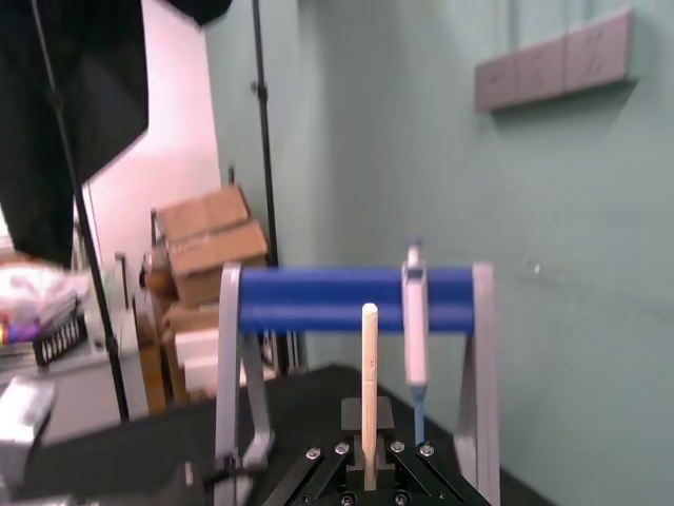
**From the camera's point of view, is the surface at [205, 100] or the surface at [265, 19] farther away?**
the surface at [205, 100]

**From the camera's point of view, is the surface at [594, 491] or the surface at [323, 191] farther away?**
the surface at [323, 191]

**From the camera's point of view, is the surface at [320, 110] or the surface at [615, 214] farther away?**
the surface at [320, 110]

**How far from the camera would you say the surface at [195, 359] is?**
5.3 feet

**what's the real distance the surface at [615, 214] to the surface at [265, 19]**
4.9 feet

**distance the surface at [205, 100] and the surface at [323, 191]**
4.8 feet

